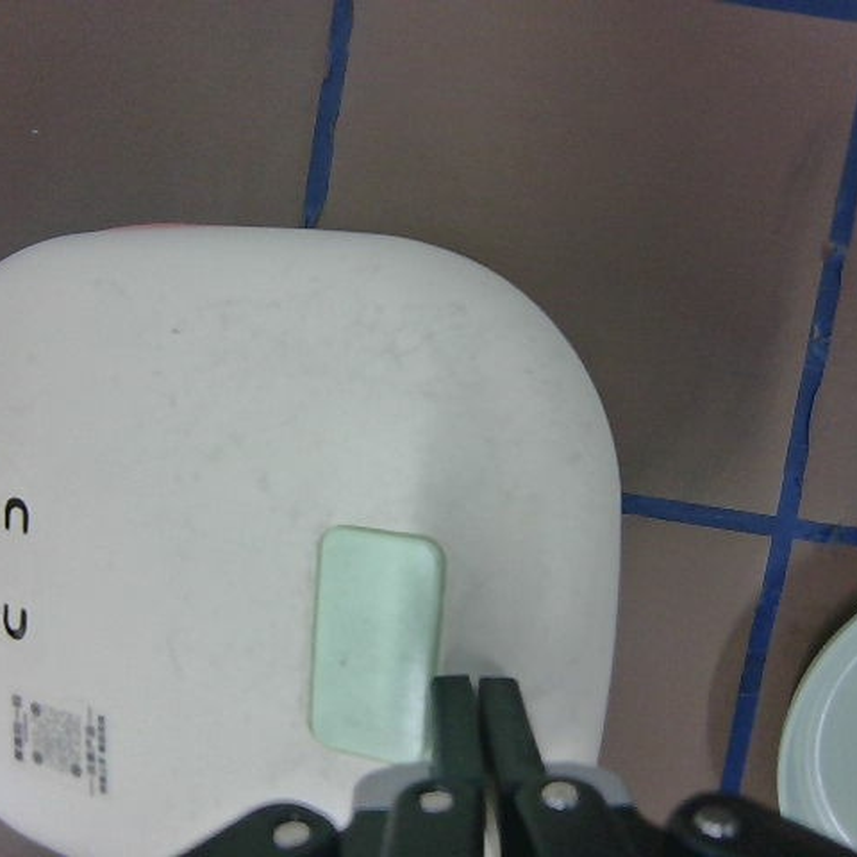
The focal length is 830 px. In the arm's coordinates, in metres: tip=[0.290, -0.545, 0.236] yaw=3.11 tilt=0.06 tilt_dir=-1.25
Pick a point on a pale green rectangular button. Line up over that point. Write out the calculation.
Pale green rectangular button: at (377, 640)
Going straight down, the gripper lands at: (468, 673)
Error right in the image ≈ -0.021 m
Error up in the image ≈ 0.007 m
Image right, in the arm's axes = (cos(yaw), sin(yaw)) = (cos(3.11), sin(3.11)) = (-1.000, 0.032)
Image up, in the arm's axes = (-sin(yaw), cos(yaw)) = (-0.032, -1.000)
Move = error right × image right + error up × image up = -0.021 × (-1.000, 0.032) + 0.007 × (-0.032, -1.000) = (0.021, -0.008) m
New position = tip + move = (0.290, -0.545) + (0.021, -0.008) = (0.311, -0.553) m
Length of the move = √(0.021² + (-0.008)²) = 0.022 m
Lined up to begin with (within 0.02 m)? 0.022 ≥ 0.02, so no
